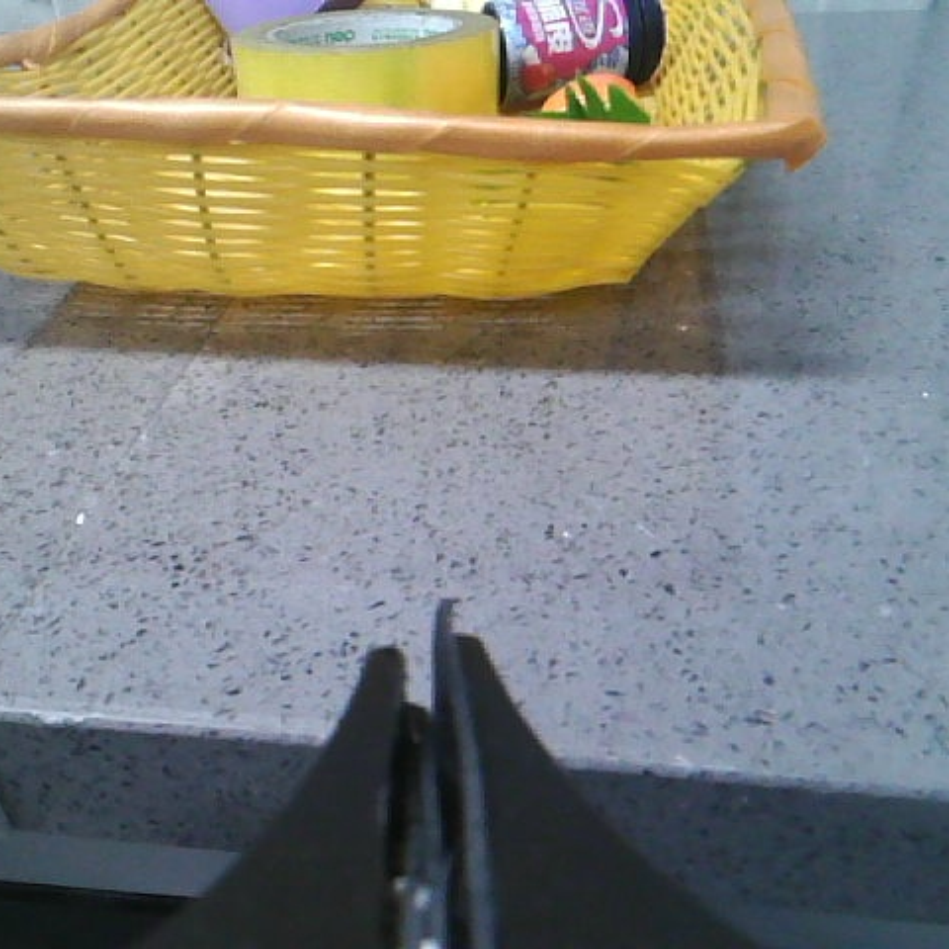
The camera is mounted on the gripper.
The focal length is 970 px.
If someone named the wrong side of the dark jar for the tape from the camera's view, which side would a correction say: right or left?
a) left
b) right
-> a
Which arrow key, right or left, moves a cursor on this image from the dark jar toward the tape?
a) right
b) left
-> b
